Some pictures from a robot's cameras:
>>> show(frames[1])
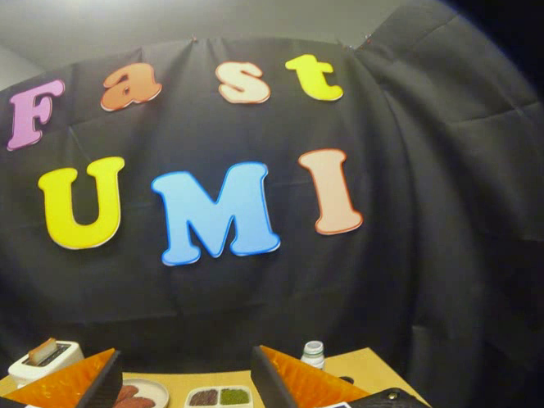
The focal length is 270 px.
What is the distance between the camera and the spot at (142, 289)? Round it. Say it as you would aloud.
sixty-four centimetres
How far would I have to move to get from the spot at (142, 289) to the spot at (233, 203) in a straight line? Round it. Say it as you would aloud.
thirty-seven centimetres
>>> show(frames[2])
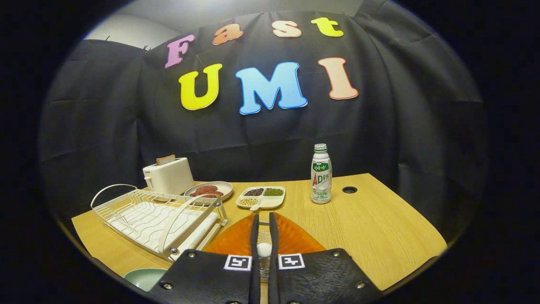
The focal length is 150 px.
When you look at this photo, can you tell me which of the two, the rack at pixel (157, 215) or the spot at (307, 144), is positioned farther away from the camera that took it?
the spot at (307, 144)
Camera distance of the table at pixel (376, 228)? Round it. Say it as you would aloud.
twenty-five centimetres
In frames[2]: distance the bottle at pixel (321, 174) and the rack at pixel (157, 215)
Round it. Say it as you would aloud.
fifty-one centimetres
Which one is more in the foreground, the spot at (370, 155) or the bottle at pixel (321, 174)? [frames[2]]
the bottle at pixel (321, 174)
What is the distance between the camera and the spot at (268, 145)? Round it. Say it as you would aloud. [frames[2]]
seventy-four centimetres
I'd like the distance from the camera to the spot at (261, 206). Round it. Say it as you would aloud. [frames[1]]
seventy-five centimetres
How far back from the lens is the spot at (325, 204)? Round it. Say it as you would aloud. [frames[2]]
forty-one centimetres
